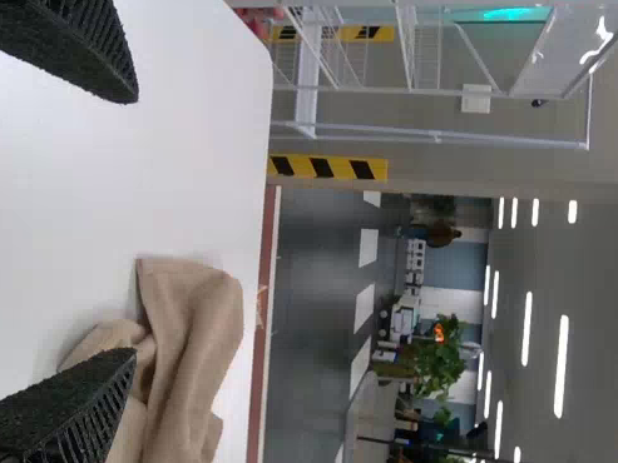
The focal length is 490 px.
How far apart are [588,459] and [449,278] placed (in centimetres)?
603.3

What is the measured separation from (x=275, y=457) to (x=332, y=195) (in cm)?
250.4

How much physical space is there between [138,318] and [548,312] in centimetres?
742.0

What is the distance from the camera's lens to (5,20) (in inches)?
4.73

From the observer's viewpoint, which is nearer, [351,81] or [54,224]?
[54,224]

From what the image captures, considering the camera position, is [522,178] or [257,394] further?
[257,394]

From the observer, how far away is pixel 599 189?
2.082 meters

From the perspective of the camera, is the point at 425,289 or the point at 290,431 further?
the point at 425,289

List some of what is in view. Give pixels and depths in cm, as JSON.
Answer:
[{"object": "towel", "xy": [191, 318], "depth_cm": 44.6}]

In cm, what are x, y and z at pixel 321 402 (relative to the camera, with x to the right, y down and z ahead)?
(13.3, 175.7, 507.4)

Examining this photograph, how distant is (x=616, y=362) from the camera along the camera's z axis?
4.283 meters

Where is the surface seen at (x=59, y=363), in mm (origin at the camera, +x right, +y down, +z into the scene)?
(-166, 88, 336)

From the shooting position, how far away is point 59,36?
130 mm

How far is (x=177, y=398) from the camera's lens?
0.392 m

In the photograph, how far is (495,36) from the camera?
206.9 centimetres

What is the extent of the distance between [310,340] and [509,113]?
296.8 cm

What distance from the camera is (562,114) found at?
77.95 inches

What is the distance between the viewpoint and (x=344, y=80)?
7.396 ft
